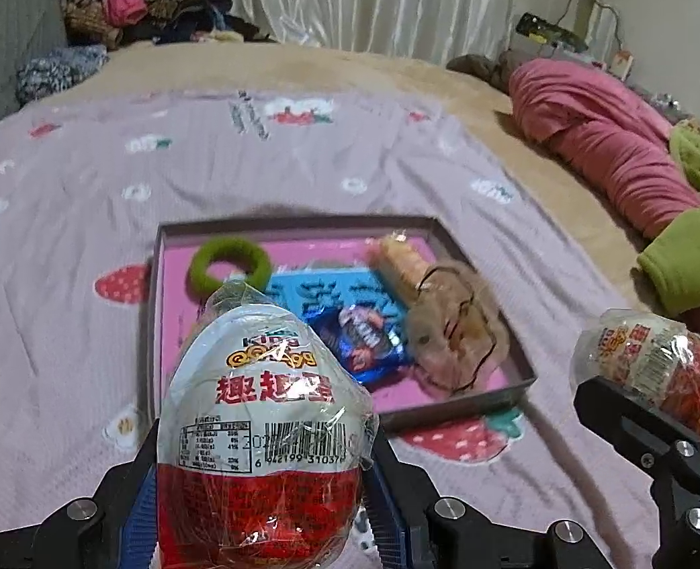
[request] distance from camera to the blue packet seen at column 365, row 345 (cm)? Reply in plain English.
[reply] The z-distance from the camera to the blue packet seen at column 365, row 345 is 31.6 cm.
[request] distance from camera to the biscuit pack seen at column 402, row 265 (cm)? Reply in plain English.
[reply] The z-distance from the camera to the biscuit pack seen at column 402, row 265 is 39.9 cm.
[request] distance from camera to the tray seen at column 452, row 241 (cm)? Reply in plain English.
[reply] The z-distance from the camera to the tray seen at column 452, row 241 is 45.0 cm.
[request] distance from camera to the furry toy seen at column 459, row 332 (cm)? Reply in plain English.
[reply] The z-distance from the camera to the furry toy seen at column 459, row 332 is 33.9 cm.
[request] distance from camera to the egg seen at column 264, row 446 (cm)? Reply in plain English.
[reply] The z-distance from the camera to the egg seen at column 264, row 446 is 7.7 cm.
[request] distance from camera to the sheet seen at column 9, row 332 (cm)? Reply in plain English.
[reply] The z-distance from the camera to the sheet seen at column 9, row 332 is 26.8 cm.
